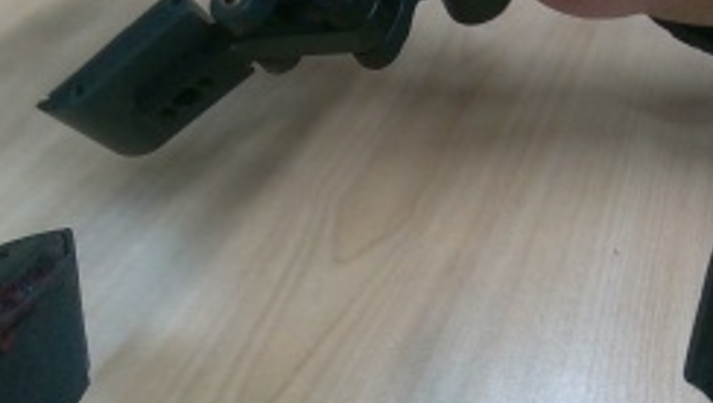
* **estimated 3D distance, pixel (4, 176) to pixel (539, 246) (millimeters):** 170
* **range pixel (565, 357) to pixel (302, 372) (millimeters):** 79
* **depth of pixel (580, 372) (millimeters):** 184
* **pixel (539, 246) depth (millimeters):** 214
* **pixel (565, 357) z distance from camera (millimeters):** 187
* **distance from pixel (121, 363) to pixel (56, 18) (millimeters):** 147
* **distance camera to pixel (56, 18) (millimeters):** 236
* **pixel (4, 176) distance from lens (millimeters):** 184
